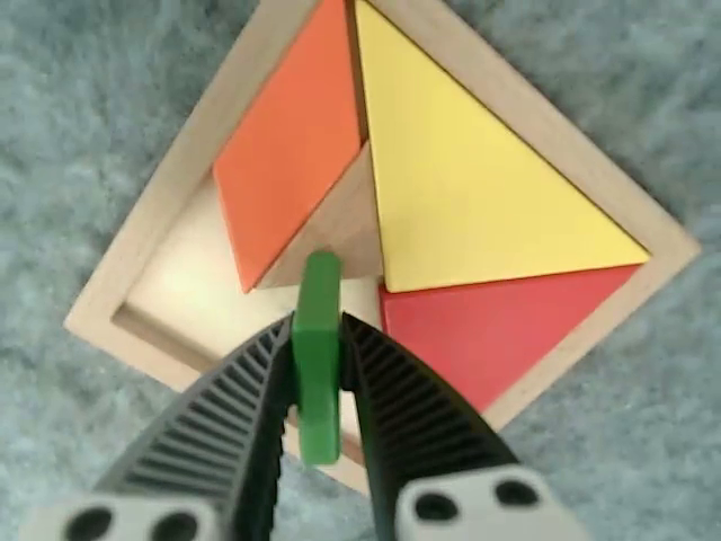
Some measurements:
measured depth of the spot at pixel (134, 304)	138mm
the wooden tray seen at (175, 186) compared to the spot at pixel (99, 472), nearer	the wooden tray seen at (175, 186)
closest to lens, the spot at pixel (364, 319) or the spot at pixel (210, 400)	the spot at pixel (210, 400)
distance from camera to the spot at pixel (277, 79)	108mm
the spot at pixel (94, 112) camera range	118mm
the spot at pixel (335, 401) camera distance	111mm
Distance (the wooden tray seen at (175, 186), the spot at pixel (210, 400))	52mm
